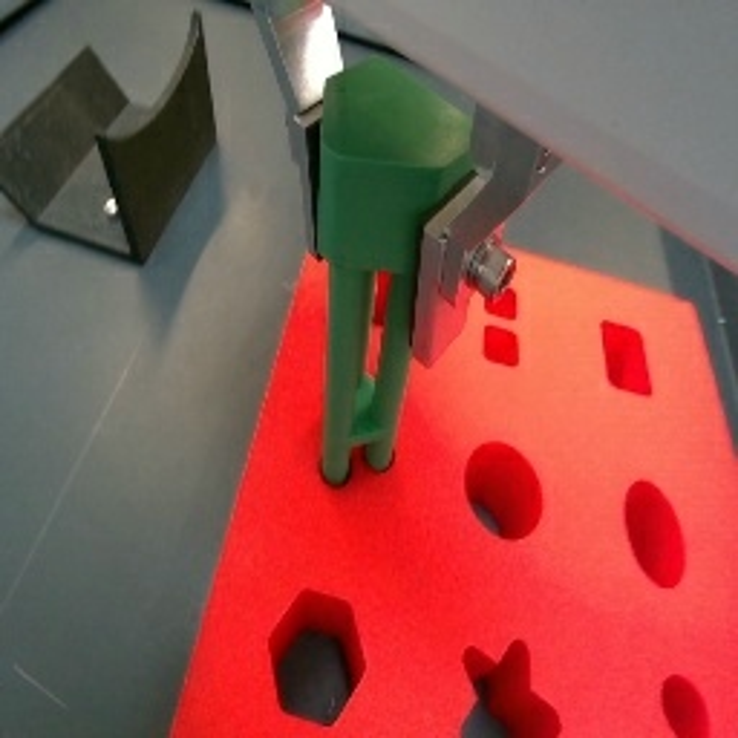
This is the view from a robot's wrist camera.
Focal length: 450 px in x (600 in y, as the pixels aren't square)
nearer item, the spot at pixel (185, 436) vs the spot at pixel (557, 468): the spot at pixel (557, 468)
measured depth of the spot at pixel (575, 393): 22.8 centimeters
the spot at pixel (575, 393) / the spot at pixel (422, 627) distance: 12.2 centimeters
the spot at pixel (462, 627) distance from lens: 17.2 centimeters
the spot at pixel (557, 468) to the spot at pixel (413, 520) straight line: 7.3 centimeters
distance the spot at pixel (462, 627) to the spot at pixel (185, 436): 16.3 centimeters
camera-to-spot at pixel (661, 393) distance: 23.4 centimeters
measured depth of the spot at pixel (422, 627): 17.1 centimeters
